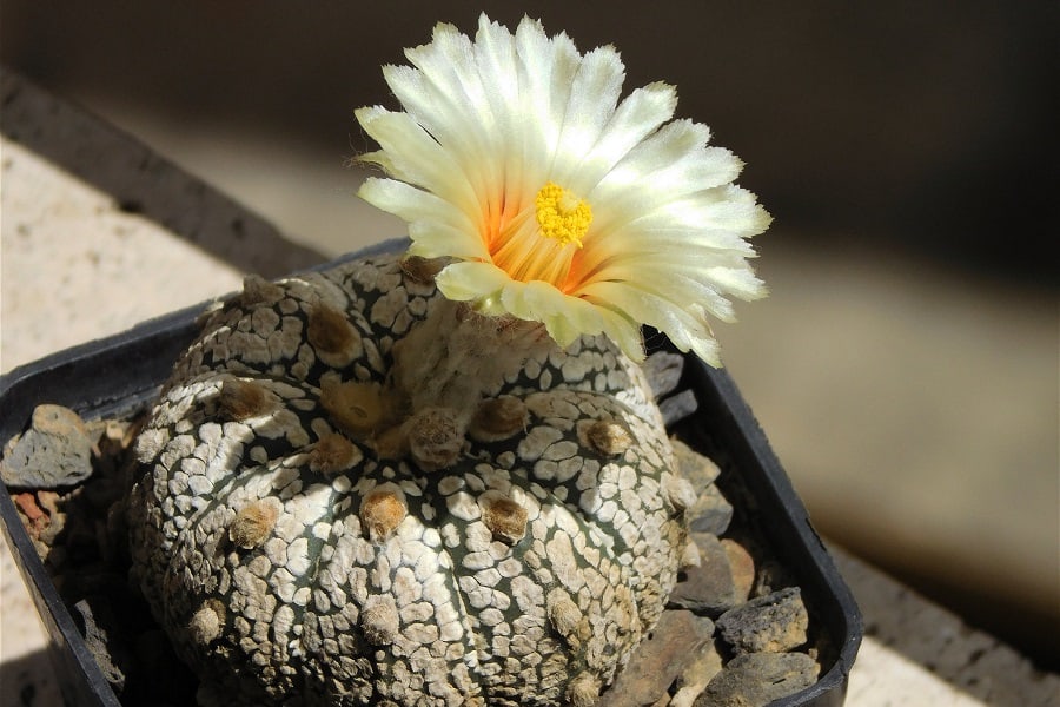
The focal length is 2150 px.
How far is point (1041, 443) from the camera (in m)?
0.378
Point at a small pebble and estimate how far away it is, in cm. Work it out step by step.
Pixel: (766, 623)
Edge pixels: (721, 635), (806, 613)
Size in the image = sqrt((806 - 721)**2 + (635 - 613)**2) = 88 px
Physical size ~ 1.2 cm
Distance from the camera = focal length * physical size / size in the image = 2150 * 1.2 / 88 = 29.3 cm
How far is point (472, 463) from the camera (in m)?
0.254
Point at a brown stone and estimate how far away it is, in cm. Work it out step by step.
Pixel: (707, 581)
Edge pixels: (703, 613), (713, 535)
Size in the image = sqrt((713 - 703)**2 + (613 - 535)**2) = 79 px
Physical size ~ 1.1 cm
Distance from the camera = focal length * physical size / size in the image = 2150 * 1.1 / 79 = 29.9 cm
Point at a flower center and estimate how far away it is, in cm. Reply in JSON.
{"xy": [562, 215], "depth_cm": 24.4}
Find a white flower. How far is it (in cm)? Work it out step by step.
Pixel: (562, 189)
Edge pixels: (385, 76), (753, 298)
Size in the image = sqrt((753 - 385)**2 + (298 - 76)**2) = 430 px
Physical size ~ 4.9 cm
Distance from the camera = focal length * physical size / size in the image = 2150 * 4.9 / 430 = 24.5 cm
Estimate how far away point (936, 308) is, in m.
0.380
